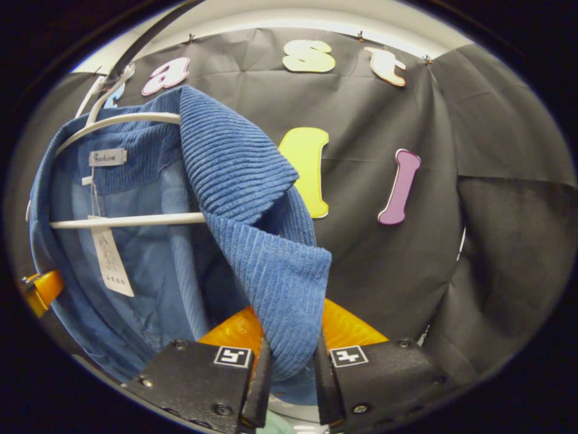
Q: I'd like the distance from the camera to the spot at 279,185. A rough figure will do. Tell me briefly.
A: About 10 centimetres.
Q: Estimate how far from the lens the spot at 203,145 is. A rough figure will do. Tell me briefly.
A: Depth: 9 centimetres.
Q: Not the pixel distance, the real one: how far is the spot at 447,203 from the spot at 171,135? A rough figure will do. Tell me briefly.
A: The distance is about 85 centimetres.
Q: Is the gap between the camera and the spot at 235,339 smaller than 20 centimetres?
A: Yes.
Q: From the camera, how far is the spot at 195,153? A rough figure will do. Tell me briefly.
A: About 9 centimetres from the camera.
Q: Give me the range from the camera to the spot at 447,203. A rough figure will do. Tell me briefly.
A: About 57 centimetres.
